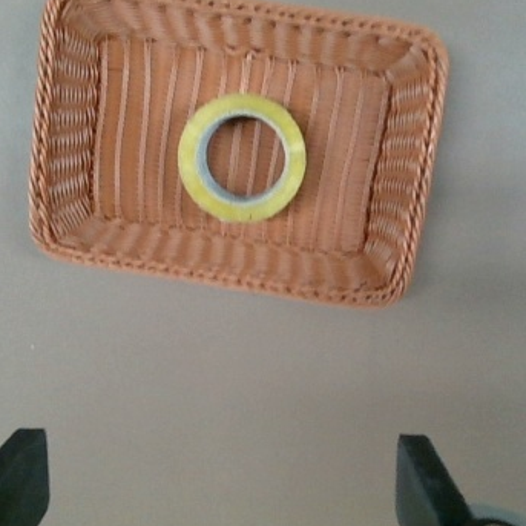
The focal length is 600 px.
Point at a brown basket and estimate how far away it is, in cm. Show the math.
Pixel: (138, 52)
Endpoints: (38, 111), (430, 172)
Size in pixels = √((430 − 38)² + (172 − 111)²) = 397 px
Physical size ≈ 34.2 cm
Distance from the camera = focal length × physical size / size in pixels = 600 × 34.2 / 397 = 51.7 cm
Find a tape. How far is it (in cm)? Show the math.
Pixel: (230, 206)
Endpoints: (178, 157), (305, 157)
Size in pixels = 305 − 178 = 127 px
Physical size ≈ 11.4 cm
Distance from the camera = focal length × physical size / size in pixels = 600 × 11.4 / 127 = 53.9 cm
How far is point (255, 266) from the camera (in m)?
0.554
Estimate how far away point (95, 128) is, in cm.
57.0
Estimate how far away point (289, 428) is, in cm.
61.8
